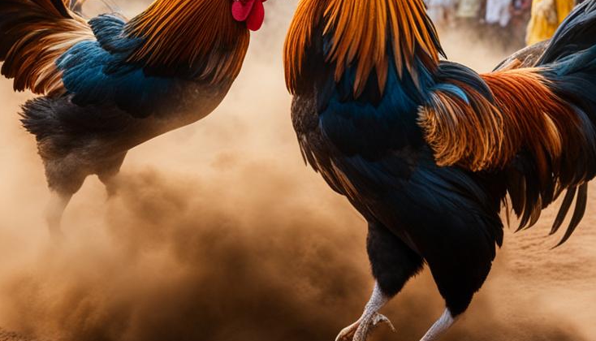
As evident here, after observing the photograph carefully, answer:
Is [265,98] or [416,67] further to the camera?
[265,98]

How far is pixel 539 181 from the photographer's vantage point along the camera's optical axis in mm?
3644

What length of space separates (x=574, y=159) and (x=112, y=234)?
7.35ft

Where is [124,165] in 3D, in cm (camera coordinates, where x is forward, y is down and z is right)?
(501, -3, -101)

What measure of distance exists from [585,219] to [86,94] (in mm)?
4040

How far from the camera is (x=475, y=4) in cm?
1914

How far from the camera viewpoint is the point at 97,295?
390 cm

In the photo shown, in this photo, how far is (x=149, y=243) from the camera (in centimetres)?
431

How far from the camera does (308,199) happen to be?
4.66 meters

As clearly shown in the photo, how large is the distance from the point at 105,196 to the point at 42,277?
1.07m

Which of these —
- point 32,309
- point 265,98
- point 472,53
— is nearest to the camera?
point 32,309

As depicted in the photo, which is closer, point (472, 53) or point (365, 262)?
point (365, 262)

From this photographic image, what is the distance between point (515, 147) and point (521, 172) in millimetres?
149

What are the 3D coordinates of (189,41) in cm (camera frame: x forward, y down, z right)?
(415, -62, -53)

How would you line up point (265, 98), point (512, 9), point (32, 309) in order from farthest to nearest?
1. point (512, 9)
2. point (265, 98)
3. point (32, 309)

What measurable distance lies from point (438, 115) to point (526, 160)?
0.55 meters

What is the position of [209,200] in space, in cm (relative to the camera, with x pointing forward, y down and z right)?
(447, 16, -46)

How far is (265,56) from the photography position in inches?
429

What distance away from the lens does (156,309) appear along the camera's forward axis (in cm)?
394

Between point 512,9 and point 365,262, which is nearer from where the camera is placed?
point 365,262

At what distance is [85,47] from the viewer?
4.31 m

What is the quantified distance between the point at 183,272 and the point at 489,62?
1267 cm

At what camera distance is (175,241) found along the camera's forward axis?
430 cm
